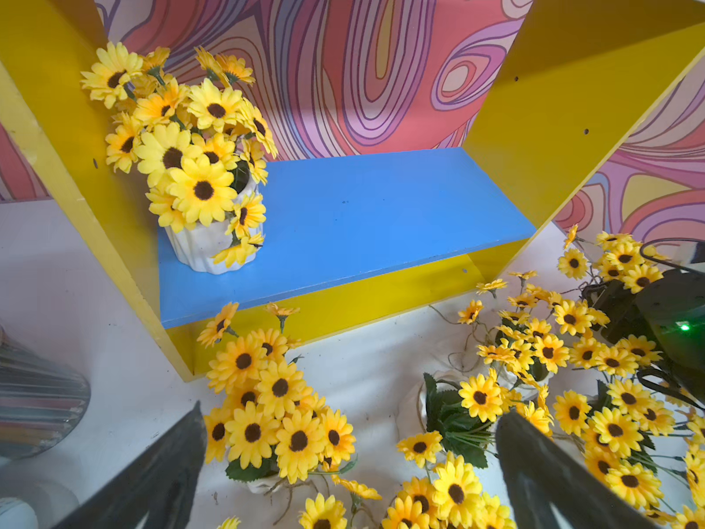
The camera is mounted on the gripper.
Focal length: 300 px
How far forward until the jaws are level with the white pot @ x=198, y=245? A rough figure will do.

Approximately 18 centimeters.

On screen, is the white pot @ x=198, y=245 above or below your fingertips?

Above.

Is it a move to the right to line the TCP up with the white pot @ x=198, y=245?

no

